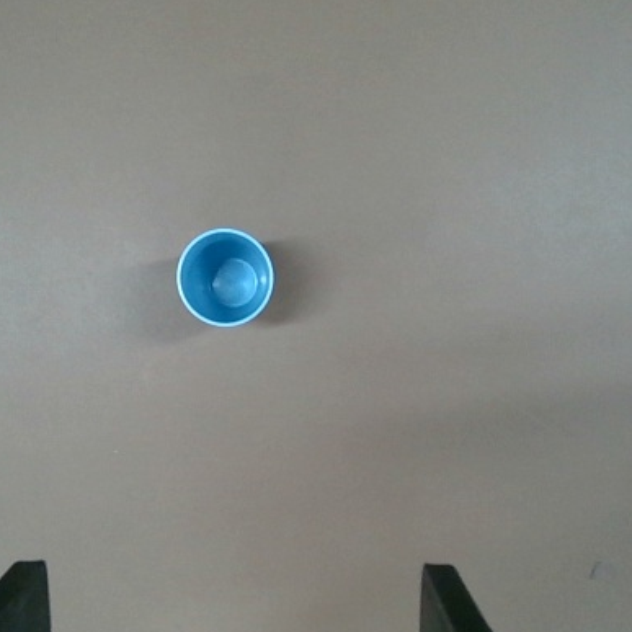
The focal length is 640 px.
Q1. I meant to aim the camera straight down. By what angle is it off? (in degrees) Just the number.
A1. 5

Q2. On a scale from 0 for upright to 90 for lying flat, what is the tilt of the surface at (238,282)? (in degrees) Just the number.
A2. 77

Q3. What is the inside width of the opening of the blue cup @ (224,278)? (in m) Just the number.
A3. 0.070

